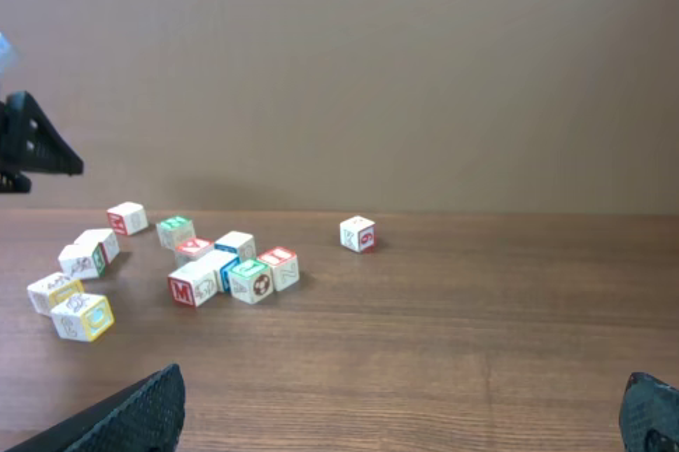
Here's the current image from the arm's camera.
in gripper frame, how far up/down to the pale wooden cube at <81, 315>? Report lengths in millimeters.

150 millimeters down.

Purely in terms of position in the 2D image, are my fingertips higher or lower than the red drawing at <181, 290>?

Lower.

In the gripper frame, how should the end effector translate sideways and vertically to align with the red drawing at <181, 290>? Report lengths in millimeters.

212 millimeters left, 160 millimeters down.

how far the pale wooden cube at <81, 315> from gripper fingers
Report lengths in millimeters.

Approx. 388 millimeters.

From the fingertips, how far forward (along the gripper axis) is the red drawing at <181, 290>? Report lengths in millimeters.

Approx. 291 millimeters.

